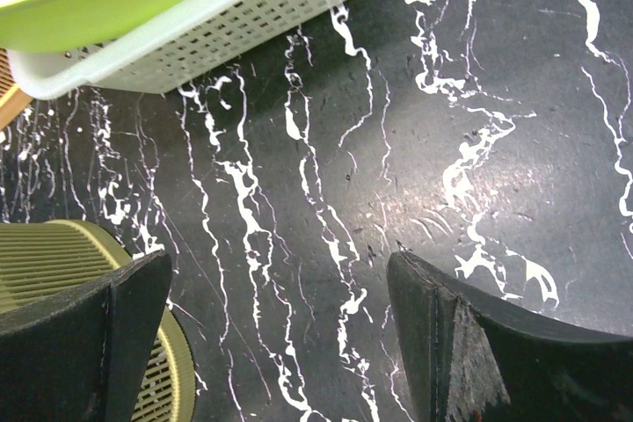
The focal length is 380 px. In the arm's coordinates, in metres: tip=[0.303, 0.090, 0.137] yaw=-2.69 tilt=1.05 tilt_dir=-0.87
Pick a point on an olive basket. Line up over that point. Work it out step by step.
Olive basket: at (5, 264)
Going straight down, the gripper lands at: (355, 259)
Offset right in the picture ≈ -0.212 m
Offset up in the picture ≈ -0.003 m
Picture right, in the arm's axes = (cos(yaw), sin(yaw)) = (cos(-2.69), sin(-2.69)) = (-0.900, -0.436)
Picture up, in the arm's axes = (-sin(yaw), cos(yaw)) = (0.436, -0.900)
Move = offset right · picture right + offset up · picture up = -0.212 · (-0.900, -0.436) + (-0.003) · (0.436, -0.900) = (0.189, 0.095) m
Target = tip + move = (0.303, 0.090) + (0.189, 0.095) = (0.492, 0.185) m
Length of the move = √(0.189² + 0.095²) = 0.212 m
Lined up before moving (within 0.02 m)? 0.212 ≥ 0.02, so no
